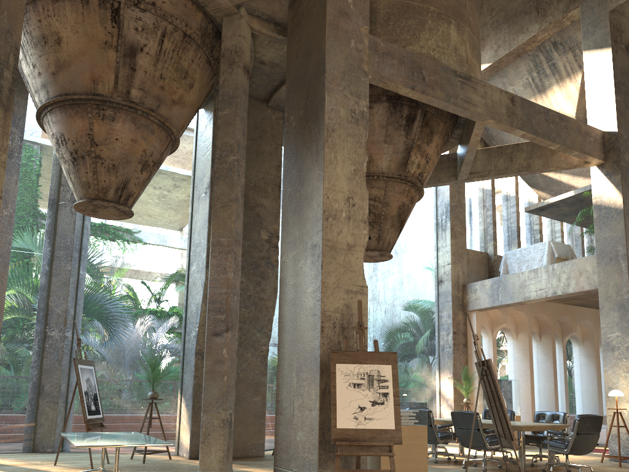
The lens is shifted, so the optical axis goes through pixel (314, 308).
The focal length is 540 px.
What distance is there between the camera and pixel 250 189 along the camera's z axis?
31.6 feet

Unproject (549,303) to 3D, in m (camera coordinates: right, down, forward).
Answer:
(6.67, -0.15, 15.31)

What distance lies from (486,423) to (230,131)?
593 cm

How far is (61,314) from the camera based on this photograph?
969 centimetres

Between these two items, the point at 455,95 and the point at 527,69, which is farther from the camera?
the point at 527,69

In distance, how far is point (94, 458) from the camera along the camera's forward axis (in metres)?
8.68

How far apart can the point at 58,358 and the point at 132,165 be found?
401 centimetres

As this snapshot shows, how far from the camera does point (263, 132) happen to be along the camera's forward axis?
9903 millimetres

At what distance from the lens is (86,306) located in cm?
3811

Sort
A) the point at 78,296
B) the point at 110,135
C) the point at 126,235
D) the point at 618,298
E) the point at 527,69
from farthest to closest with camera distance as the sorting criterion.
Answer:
the point at 126,235 > the point at 78,296 > the point at 527,69 > the point at 618,298 > the point at 110,135

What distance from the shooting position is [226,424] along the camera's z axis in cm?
674

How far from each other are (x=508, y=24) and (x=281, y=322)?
10.8 m

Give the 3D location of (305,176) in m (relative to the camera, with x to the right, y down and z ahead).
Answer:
(-0.11, -1.61, 6.56)

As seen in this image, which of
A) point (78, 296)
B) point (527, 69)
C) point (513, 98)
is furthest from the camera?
point (78, 296)

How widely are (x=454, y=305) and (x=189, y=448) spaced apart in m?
7.99

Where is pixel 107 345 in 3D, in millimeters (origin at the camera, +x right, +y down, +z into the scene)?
(-14738, 2562, 38376)

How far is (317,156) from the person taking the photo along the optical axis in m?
6.33

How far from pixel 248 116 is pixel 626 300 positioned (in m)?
7.70

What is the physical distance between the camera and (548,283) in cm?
1190

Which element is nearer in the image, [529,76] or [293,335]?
[293,335]

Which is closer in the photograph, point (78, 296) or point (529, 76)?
point (529, 76)

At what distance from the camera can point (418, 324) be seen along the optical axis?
54.2 meters

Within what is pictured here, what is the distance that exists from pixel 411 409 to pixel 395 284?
1312 centimetres
